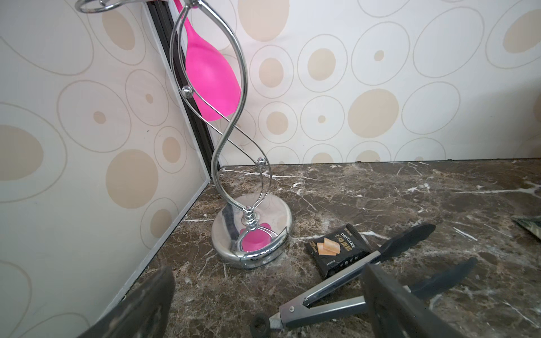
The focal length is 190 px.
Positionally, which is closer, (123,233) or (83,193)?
(83,193)

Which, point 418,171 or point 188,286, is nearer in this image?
point 188,286

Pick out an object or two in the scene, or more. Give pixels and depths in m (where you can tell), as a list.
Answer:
- pink glass (210, 76)
- chrome wire stand (252, 230)
- black snack packet (336, 248): 0.265 m

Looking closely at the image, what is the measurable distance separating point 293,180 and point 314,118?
15.6 cm

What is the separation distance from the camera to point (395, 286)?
0.251ft

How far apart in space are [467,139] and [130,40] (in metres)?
0.717

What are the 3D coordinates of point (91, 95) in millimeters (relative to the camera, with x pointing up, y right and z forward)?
(106, -273, 292)

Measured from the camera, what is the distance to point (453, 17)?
330 mm

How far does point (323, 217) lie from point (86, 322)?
387 mm

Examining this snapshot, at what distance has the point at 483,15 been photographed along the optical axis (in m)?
0.321

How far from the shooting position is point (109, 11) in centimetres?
32.1

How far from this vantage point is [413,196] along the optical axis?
0.340m

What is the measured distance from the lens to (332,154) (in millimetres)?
498

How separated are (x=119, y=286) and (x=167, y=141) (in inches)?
10.80

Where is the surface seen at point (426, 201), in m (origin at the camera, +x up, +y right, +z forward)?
(-0.053, 0.274, 0.326)

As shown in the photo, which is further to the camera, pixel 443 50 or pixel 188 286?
pixel 443 50

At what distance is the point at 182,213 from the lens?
18.44 inches

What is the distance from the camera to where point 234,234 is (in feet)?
1.004
